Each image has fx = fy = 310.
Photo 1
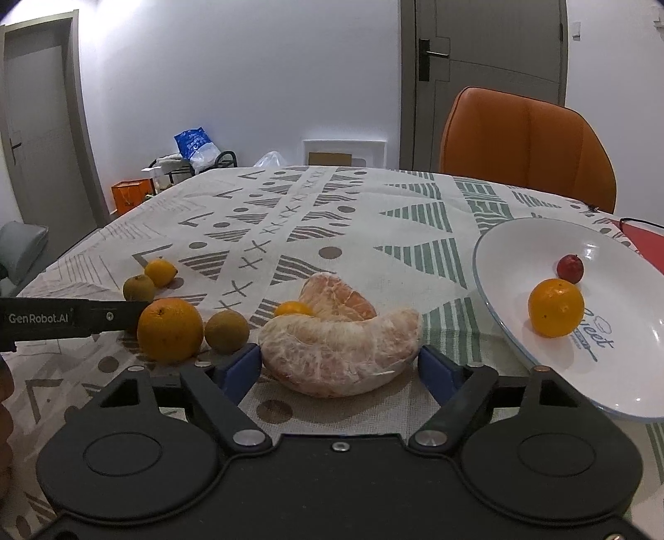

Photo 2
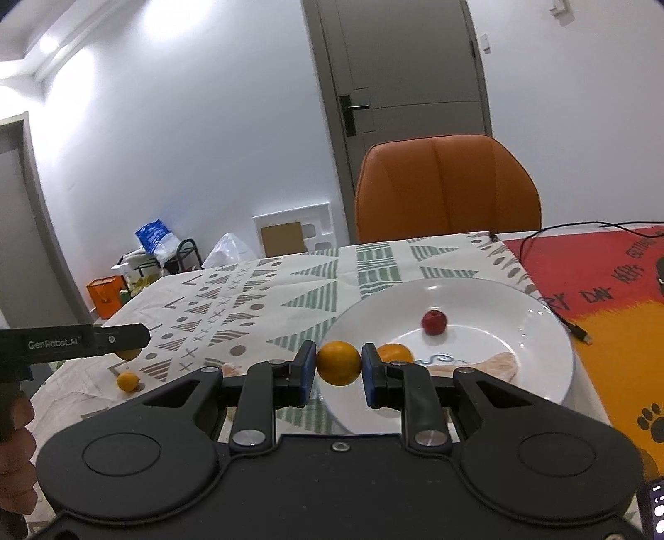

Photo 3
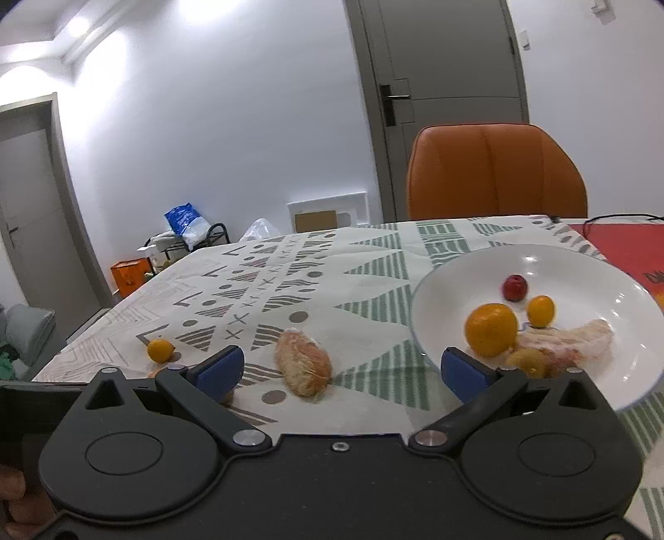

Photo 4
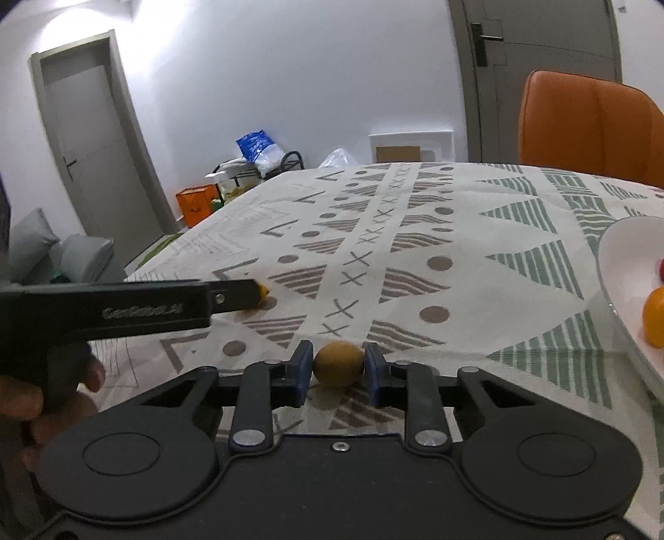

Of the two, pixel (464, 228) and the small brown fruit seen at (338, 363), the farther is pixel (464, 228).
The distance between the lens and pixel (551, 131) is 0.46m.
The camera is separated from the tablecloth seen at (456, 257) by 0.22m.
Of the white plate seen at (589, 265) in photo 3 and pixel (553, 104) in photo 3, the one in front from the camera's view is the white plate seen at (589, 265) in photo 3.
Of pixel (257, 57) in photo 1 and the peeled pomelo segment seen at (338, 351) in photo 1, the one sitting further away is pixel (257, 57) in photo 1.
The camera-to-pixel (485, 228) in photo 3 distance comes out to 0.42m.
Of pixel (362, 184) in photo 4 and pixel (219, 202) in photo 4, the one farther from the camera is pixel (219, 202) in photo 4.
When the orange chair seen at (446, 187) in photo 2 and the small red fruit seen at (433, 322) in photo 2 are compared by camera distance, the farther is the orange chair.
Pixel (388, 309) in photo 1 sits 0.20m from the camera.
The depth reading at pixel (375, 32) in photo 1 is 1.21m.
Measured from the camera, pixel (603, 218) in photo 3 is 0.41m away.
